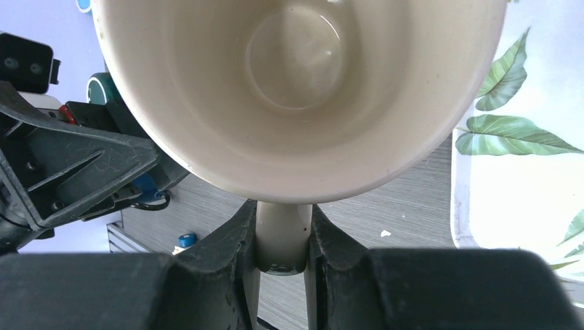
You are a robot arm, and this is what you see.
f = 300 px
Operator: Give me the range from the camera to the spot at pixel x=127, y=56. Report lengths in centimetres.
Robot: 8
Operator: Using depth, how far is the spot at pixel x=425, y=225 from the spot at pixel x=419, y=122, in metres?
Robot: 0.21
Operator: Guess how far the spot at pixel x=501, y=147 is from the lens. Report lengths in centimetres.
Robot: 22
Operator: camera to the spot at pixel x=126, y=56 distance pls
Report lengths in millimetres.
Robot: 76
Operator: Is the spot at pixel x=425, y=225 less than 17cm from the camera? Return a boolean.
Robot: false
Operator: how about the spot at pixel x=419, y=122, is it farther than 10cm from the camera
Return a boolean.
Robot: false
